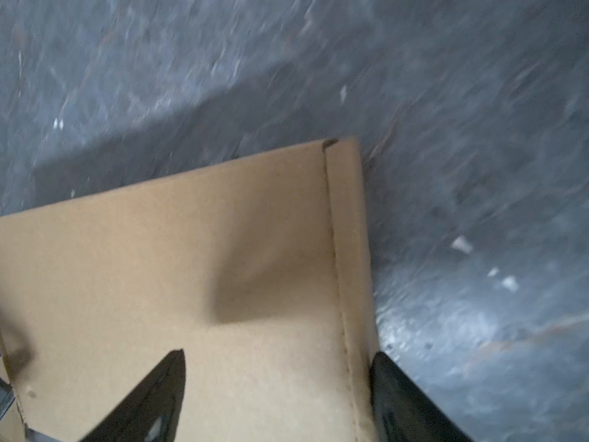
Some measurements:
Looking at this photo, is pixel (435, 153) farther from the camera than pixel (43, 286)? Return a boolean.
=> False
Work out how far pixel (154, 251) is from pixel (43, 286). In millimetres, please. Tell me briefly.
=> It comes to 107 millimeters.
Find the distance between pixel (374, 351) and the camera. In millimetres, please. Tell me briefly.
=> Its depth is about 95 millimeters.
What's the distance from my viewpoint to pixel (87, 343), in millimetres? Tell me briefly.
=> Somewhere near 144 millimeters.
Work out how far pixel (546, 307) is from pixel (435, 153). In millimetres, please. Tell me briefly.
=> Around 77 millimeters, point to point.
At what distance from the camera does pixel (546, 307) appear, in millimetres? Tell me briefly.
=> Depth: 115 millimeters.
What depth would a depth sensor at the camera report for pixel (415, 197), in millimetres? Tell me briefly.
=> 122 millimeters, roughly.
